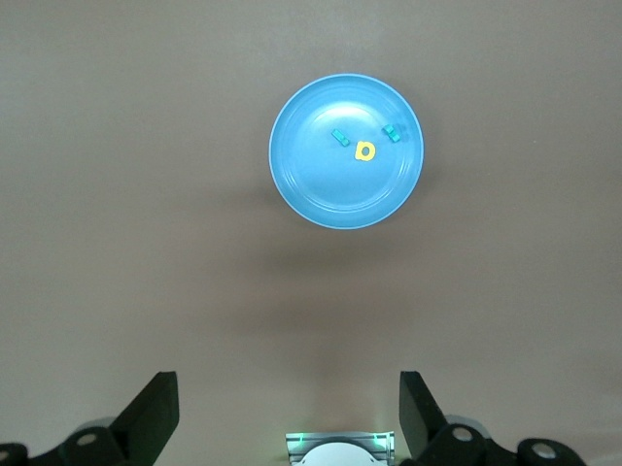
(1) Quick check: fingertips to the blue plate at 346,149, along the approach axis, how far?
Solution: 13.7 inches
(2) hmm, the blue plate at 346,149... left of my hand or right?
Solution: right
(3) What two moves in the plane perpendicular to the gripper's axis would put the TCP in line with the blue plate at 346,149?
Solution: right: 2.1 inches / up: 5.8 inches
